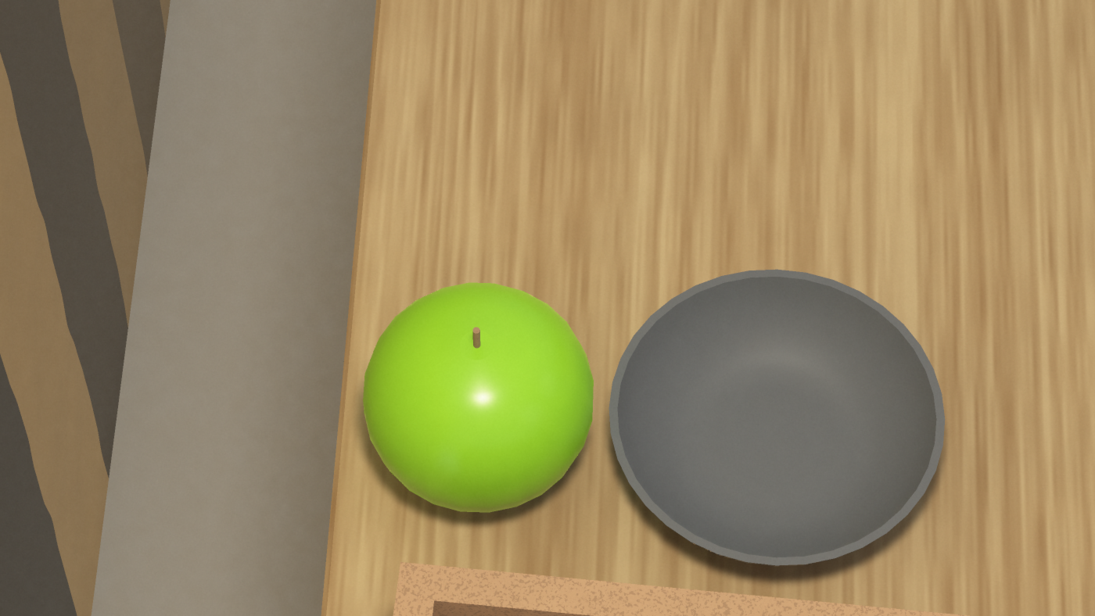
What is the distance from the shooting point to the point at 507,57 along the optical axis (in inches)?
49.36

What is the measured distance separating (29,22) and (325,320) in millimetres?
419

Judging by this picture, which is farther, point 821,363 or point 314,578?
point 314,578

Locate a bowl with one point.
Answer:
(777, 417)

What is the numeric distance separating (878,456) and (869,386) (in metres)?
0.027

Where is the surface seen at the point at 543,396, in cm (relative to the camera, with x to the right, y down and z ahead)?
(-0.1, 3.0, 110.4)

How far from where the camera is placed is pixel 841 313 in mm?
1173

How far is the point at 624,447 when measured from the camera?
1.138 meters

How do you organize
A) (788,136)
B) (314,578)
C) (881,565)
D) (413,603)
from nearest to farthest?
(413,603) → (881,565) → (788,136) → (314,578)

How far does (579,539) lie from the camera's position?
115.1 centimetres

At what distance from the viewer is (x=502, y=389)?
109.9 cm

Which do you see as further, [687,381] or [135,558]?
[135,558]

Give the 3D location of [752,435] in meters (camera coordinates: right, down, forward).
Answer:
(0.073, 0.046, 1.167)

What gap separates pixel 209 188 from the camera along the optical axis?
6.696 feet

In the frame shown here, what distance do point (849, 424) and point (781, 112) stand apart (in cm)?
13.8

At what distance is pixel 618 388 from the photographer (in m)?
1.148

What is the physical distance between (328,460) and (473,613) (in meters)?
0.889

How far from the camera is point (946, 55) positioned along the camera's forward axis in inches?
49.40
